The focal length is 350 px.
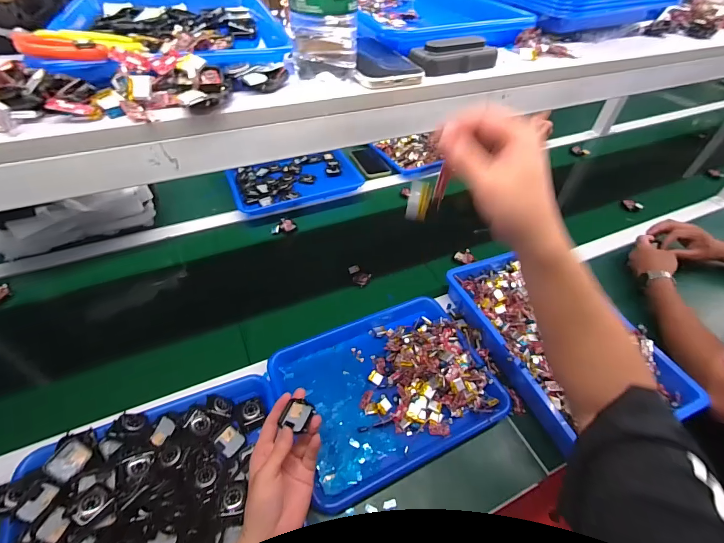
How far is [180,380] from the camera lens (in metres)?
0.791

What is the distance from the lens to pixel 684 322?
618 mm

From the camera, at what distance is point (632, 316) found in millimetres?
749

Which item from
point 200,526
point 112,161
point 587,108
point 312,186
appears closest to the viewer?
point 112,161

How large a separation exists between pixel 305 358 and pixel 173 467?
23.4cm

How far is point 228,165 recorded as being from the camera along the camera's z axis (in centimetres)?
35.5

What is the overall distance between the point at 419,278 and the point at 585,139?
2.965ft

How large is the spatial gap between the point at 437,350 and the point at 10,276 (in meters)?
0.890

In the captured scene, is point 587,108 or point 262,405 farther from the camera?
point 587,108

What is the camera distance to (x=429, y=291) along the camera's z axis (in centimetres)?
73.8

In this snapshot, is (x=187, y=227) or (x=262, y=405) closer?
(x=262, y=405)

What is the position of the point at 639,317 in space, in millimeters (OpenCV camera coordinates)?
(570, 94, 726)

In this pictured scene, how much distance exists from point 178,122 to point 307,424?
33.4cm

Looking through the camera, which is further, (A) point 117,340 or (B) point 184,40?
(A) point 117,340

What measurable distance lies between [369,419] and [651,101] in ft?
5.161

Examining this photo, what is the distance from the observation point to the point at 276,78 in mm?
355

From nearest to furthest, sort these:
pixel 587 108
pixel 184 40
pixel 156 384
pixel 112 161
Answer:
1. pixel 112 161
2. pixel 184 40
3. pixel 156 384
4. pixel 587 108

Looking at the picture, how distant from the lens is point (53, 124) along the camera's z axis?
28.8cm

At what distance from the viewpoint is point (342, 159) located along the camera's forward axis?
1.001 meters

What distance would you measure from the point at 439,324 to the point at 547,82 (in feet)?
1.315

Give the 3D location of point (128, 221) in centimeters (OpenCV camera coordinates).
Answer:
(-52.2, -11.0, 78.9)

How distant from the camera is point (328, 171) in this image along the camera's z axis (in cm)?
96.6

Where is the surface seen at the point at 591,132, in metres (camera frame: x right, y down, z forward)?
(0.769, -0.465, 1.186)
